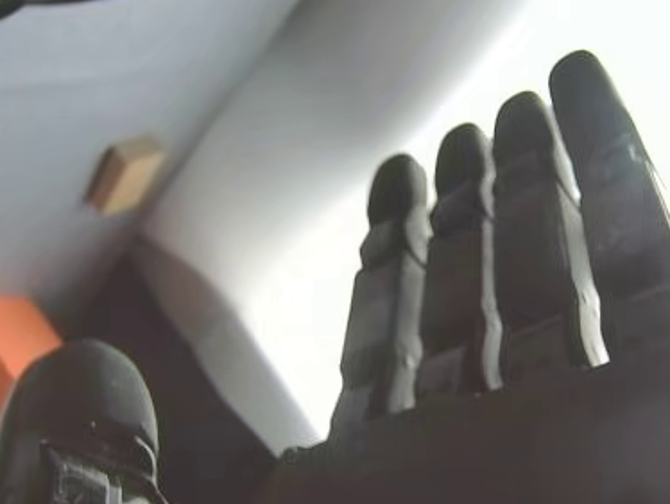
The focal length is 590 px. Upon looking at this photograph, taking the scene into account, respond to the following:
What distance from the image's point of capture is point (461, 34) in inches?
13.20

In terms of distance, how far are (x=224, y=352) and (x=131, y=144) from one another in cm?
24.8

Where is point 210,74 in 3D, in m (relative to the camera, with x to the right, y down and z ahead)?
(-0.072, -0.104, 0.372)

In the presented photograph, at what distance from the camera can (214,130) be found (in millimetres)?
437

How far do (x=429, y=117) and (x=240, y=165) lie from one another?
5.76 inches

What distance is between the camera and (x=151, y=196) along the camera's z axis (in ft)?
1.558

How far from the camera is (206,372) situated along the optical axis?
1.992 ft

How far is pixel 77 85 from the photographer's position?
0.305m

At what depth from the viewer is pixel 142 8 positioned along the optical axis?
0.940ft

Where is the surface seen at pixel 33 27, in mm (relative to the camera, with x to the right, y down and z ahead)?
(-118, -87, 257)

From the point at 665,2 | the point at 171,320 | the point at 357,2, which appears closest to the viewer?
the point at 665,2

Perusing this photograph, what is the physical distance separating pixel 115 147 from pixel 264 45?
10.8 cm

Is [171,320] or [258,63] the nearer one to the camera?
[258,63]

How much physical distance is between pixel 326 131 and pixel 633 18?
0.191 m

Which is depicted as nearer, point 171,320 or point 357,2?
point 357,2

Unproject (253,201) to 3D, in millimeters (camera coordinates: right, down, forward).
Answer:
(-58, -36, 447)

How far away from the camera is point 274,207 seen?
0.441 meters

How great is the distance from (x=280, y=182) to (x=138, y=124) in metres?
0.099

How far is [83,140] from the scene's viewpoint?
1.147ft

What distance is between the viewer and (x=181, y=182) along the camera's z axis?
18.60 inches

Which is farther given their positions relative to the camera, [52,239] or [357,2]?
[52,239]

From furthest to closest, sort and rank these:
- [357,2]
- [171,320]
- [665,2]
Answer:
[171,320] → [357,2] → [665,2]

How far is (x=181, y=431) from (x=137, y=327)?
0.118 m
